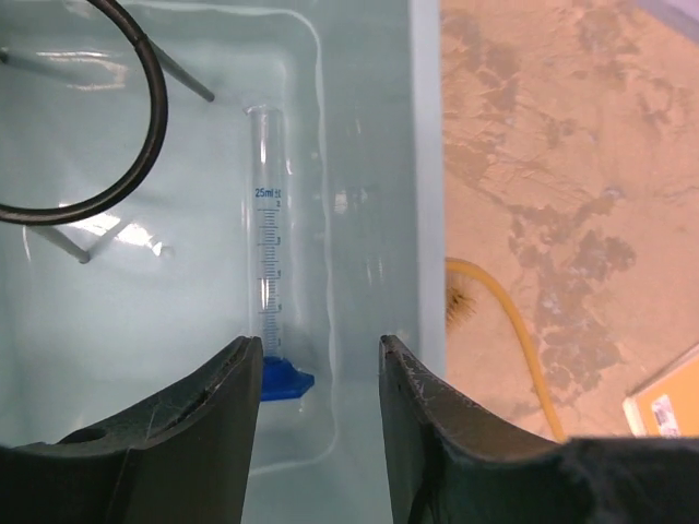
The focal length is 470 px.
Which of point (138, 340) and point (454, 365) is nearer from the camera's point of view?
point (138, 340)

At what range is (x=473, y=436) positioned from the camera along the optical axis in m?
0.072

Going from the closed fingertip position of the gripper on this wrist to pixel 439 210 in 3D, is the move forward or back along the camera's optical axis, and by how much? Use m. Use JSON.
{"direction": "forward", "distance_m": 0.025}

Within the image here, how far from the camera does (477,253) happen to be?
346mm

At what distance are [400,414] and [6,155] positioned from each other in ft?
0.857

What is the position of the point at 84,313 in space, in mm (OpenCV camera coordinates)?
(-154, 30, 268)

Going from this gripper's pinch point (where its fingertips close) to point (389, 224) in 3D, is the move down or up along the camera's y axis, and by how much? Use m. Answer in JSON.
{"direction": "up", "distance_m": 0.042}

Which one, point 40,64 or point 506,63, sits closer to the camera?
point 40,64

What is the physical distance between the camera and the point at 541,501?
3.9cm

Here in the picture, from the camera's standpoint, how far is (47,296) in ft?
0.858

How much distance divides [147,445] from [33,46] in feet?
0.870

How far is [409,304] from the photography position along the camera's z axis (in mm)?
185

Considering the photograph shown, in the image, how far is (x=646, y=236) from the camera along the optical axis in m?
0.392

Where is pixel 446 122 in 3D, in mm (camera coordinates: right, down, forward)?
(67, -96, 327)

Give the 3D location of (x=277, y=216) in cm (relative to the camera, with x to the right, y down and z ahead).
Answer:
(-4.5, -2.8, 29.4)

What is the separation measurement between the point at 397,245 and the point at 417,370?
88mm

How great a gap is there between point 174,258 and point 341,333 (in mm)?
110

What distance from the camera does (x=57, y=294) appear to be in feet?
0.862

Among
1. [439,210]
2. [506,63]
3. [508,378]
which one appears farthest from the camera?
[508,378]

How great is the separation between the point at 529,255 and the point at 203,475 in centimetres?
32.3

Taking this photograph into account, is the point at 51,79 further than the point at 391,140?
Yes

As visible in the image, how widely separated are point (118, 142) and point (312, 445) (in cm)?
21.5

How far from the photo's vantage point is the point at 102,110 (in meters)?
0.261

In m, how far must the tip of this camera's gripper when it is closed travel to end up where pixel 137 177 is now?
0.084

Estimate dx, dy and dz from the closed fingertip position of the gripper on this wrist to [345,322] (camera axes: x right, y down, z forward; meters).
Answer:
(0.007, 0.007, 0.110)

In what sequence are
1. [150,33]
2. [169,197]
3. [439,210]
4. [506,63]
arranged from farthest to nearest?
[506,63], [169,197], [150,33], [439,210]

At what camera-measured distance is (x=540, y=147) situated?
351mm
